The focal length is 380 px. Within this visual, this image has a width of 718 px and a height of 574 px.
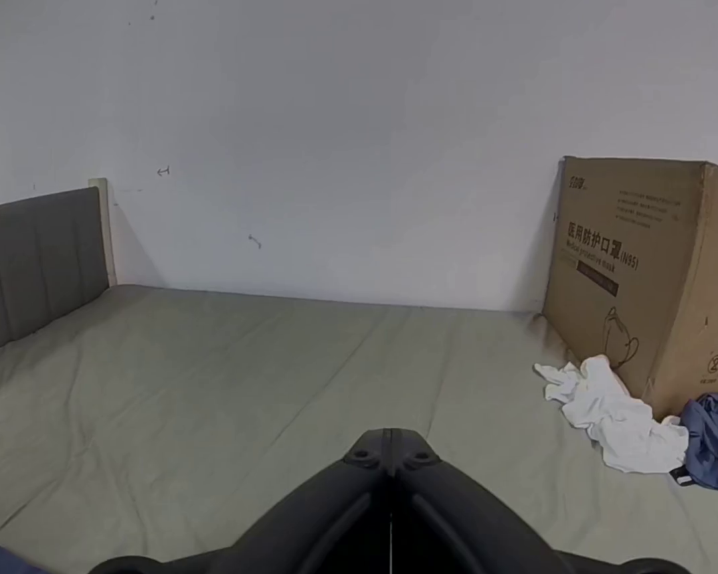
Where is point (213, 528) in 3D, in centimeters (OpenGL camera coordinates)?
(-18.3, -29.3, -38.7)

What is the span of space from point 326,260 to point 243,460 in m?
0.738

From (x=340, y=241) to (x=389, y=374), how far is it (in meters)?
0.507

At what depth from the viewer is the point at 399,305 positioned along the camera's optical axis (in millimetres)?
1147

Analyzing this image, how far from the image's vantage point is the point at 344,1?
2.992 feet

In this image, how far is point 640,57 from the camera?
0.831 meters

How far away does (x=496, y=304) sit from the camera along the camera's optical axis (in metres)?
1.148

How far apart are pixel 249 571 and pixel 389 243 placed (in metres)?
1.095

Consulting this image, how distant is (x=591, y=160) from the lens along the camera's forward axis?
81.5cm

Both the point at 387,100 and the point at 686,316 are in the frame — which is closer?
the point at 686,316

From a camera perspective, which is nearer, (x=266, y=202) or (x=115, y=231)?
(x=266, y=202)

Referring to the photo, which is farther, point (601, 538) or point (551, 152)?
point (551, 152)

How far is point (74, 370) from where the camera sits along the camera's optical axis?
676mm

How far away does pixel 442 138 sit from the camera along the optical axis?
1.014 m

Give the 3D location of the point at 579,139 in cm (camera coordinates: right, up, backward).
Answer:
(65.6, 44.4, -95.8)

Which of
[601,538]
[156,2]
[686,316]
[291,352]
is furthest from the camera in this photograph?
[156,2]

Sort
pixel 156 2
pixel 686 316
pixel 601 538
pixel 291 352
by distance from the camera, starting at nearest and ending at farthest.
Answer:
1. pixel 601 538
2. pixel 686 316
3. pixel 291 352
4. pixel 156 2

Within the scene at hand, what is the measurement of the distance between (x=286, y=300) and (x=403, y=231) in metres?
0.413

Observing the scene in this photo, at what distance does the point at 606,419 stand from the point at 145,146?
1.465 metres

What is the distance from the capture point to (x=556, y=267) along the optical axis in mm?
1042

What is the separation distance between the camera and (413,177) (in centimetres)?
105.9

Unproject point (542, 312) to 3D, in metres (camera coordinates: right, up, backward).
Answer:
(0.592, -0.084, -1.137)

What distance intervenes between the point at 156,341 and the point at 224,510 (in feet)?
1.815
